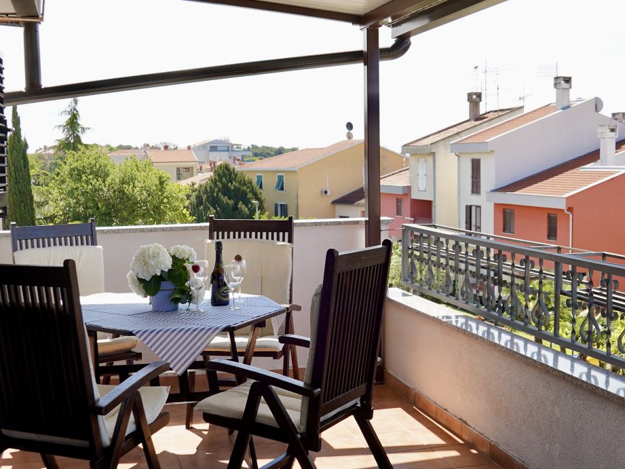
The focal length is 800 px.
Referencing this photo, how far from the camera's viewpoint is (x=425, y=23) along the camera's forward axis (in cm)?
470

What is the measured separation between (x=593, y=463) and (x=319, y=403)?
1.08 metres

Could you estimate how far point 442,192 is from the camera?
82.2 ft

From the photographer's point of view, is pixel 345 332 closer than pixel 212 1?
Yes

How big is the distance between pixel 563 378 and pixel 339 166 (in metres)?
20.7

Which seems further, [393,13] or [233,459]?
[393,13]

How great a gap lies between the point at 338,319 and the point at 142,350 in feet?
9.26

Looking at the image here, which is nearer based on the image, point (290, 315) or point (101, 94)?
point (290, 315)

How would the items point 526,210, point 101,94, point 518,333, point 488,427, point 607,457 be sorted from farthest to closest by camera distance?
point 526,210 > point 101,94 > point 518,333 > point 488,427 > point 607,457

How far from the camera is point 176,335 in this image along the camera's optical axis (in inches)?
126

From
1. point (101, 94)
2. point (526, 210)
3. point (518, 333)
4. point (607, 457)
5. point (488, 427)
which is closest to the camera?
point (607, 457)

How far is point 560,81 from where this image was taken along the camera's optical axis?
23.7 meters

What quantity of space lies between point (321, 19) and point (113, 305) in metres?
2.37

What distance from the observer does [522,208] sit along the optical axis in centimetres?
2224

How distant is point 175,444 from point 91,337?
704 mm

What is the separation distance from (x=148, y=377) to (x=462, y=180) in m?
22.0

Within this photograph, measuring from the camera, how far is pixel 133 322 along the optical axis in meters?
3.34

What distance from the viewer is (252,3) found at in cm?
501

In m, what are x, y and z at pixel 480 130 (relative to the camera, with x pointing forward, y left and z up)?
(23.61, -4.96, 3.06)

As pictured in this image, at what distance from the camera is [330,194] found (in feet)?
78.9

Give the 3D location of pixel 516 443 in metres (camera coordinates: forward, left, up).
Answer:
(3.50, -0.90, -0.93)

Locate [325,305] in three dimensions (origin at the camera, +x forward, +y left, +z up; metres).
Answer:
(2.74, -0.04, -0.24)

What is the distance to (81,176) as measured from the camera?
3092cm
